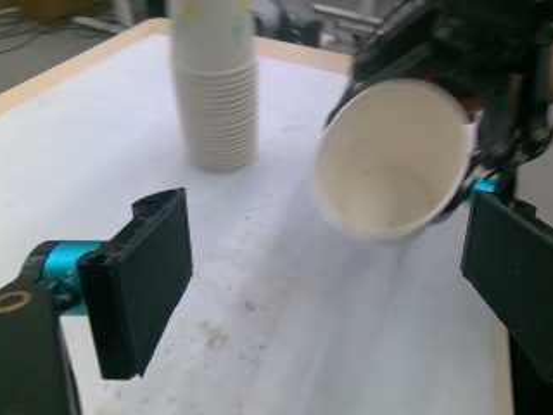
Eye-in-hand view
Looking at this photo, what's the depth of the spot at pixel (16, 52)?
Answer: 197.8 cm
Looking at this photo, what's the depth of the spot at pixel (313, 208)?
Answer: 33.1 cm
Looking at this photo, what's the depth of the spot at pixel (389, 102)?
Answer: 19.6 cm
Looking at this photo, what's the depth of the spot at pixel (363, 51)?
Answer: 22.2 cm
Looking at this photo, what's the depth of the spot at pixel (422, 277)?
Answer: 28.1 cm
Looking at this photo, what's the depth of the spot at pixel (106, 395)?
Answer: 21.7 cm
